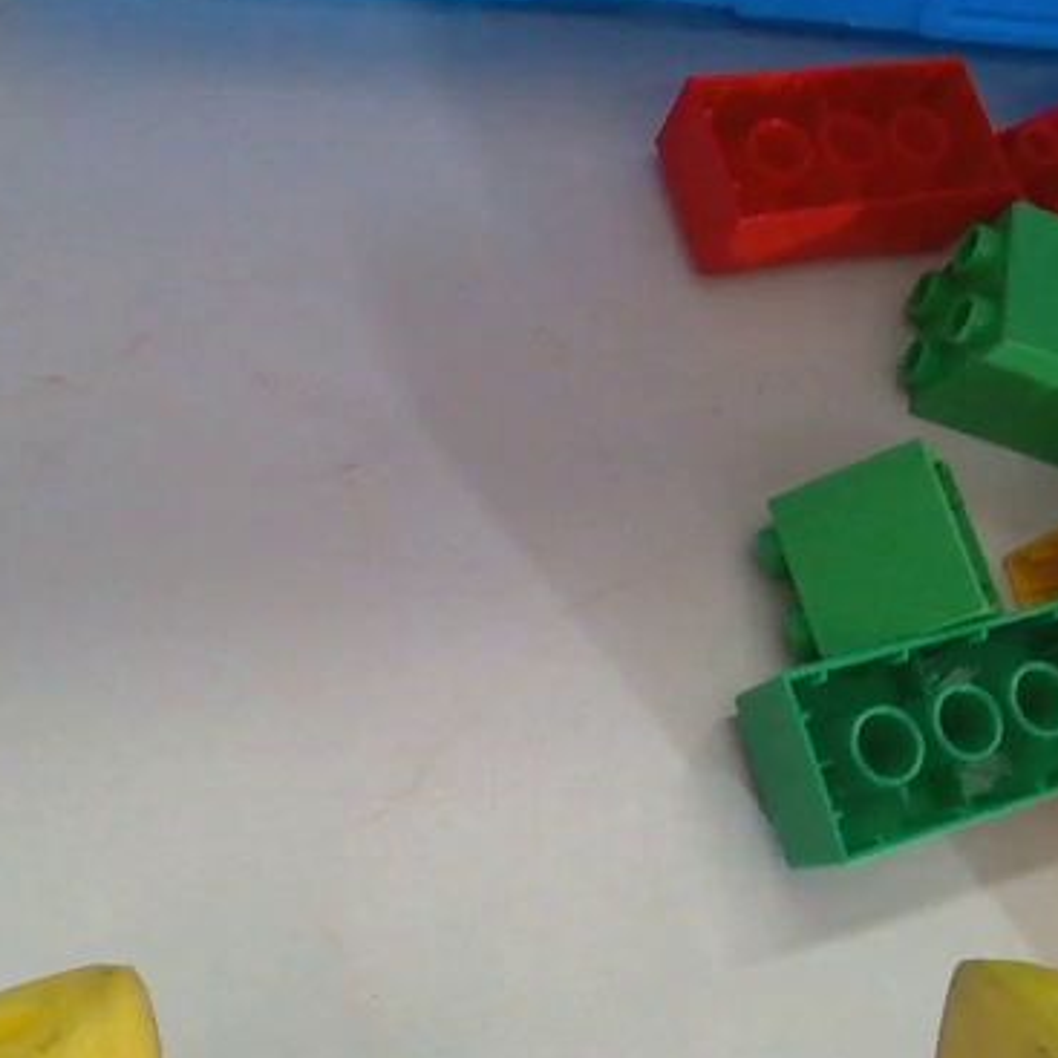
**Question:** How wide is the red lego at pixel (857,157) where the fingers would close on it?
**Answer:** ~3.5 cm

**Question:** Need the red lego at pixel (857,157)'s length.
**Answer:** ~6.7 cm

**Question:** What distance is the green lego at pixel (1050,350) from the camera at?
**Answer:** ~20.3 cm

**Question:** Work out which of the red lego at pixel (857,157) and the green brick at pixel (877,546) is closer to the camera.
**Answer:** the green brick

